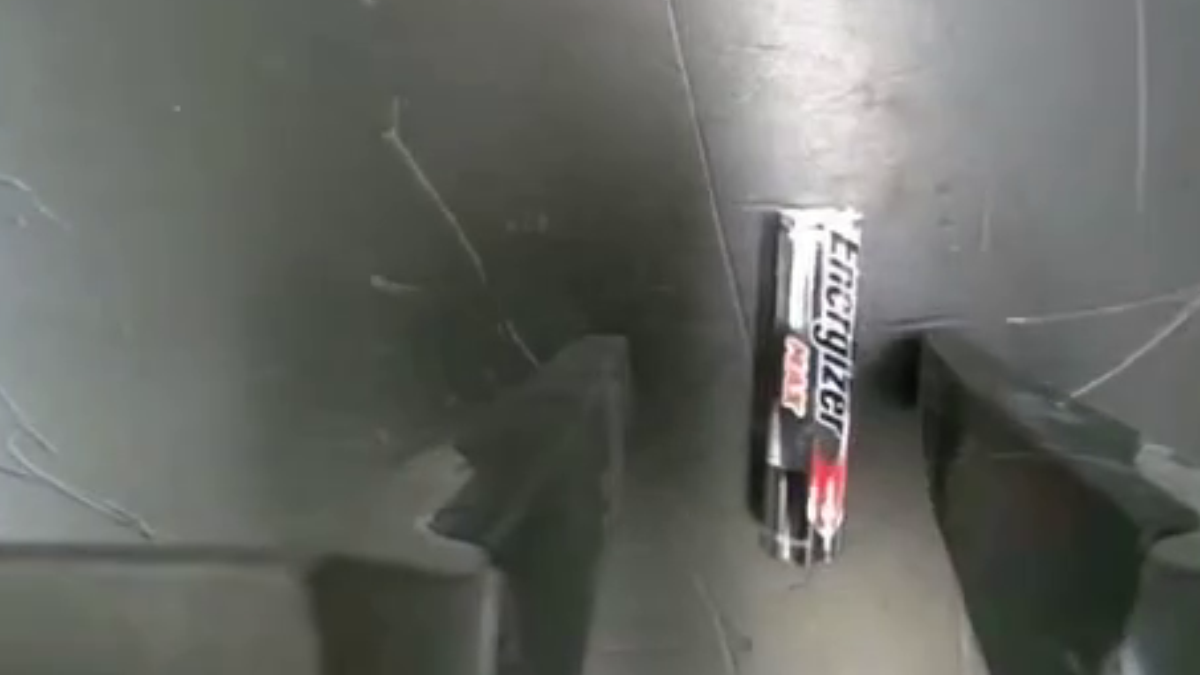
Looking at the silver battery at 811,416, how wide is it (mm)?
12 mm
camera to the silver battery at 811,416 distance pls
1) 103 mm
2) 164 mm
1
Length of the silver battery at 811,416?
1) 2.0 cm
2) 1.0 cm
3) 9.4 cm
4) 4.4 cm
4
